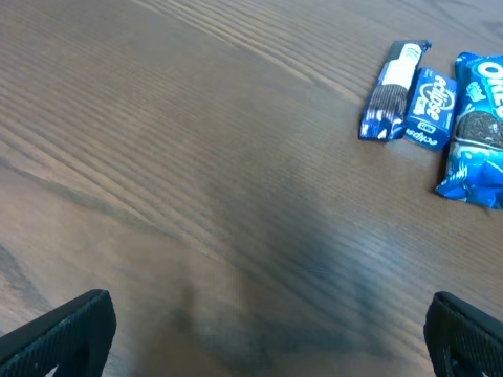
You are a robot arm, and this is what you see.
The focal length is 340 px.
Would moving the bar packet at [383, 124] rightward in the camera view bring it horizontally closer to the Oreo packet at [478, 183]?
Answer:
Yes.
If the robot was trying to centre the bar packet at [383, 124], did its aim overshoot to the right?
Answer:
No.
